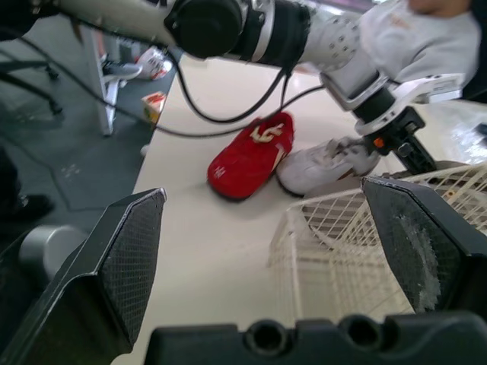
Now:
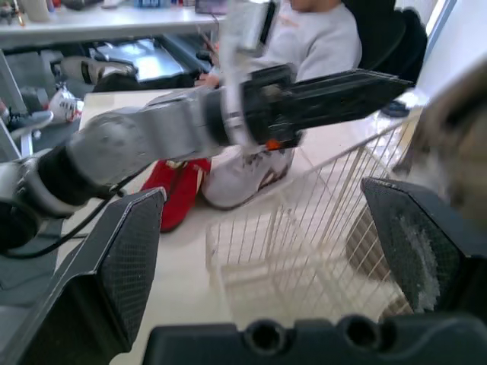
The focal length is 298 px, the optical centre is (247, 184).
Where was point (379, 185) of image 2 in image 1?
on the gripper
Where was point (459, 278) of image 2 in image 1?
on the gripper
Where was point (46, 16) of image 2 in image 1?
out of view
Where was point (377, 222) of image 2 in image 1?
on the gripper
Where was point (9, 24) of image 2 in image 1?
out of view
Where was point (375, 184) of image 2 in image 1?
on the gripper
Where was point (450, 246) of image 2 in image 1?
on the gripper
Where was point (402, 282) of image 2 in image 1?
on the gripper
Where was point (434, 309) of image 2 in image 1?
on the gripper
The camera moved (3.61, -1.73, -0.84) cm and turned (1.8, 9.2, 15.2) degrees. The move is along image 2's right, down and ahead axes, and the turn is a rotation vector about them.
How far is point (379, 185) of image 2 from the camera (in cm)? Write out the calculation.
Same point in image 1: it moves with the camera, so can't triangulate
Estimated depth: about 9.4 cm
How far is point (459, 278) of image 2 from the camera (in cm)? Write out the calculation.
Same point in image 1: it moves with the camera, so can't triangulate
Estimated depth: about 6.0 cm
